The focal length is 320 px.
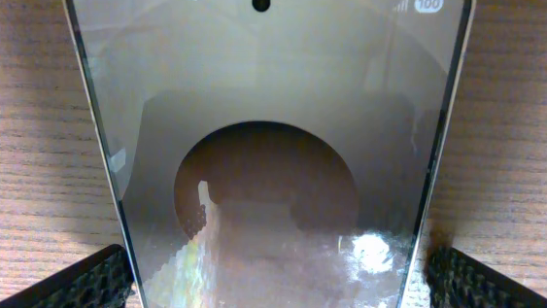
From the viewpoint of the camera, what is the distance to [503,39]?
2.59 inches

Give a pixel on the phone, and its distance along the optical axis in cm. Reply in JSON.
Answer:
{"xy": [271, 123], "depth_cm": 7.2}

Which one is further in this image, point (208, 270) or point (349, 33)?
point (208, 270)

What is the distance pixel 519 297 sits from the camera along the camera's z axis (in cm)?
6.4

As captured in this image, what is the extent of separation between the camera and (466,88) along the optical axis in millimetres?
71

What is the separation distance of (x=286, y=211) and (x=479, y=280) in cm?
5.0

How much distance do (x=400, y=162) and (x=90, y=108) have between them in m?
0.07

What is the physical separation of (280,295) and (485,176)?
0.07 metres

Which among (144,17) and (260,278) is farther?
(260,278)

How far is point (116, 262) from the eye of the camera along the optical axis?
0.09 metres

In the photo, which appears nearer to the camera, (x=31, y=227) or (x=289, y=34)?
(x=289, y=34)

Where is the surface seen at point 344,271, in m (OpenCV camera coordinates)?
(0.020, 0.034, 0.089)

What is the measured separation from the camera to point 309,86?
68mm

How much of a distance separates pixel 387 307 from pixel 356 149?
54 mm

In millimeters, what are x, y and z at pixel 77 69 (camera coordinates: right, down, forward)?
(-46, -20, 75)

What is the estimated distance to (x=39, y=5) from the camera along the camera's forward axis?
0.228 ft

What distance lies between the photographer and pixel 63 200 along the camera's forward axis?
9.2cm

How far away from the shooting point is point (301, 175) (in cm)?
7.7
